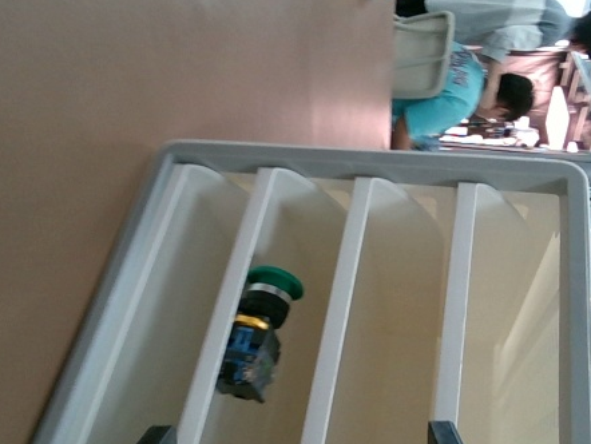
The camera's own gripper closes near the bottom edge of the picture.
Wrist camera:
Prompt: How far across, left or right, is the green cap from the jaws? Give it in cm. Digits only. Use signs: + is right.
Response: -3.3

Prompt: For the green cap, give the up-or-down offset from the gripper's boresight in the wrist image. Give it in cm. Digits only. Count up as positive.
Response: 3.0

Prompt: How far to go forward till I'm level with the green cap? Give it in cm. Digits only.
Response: 16.7

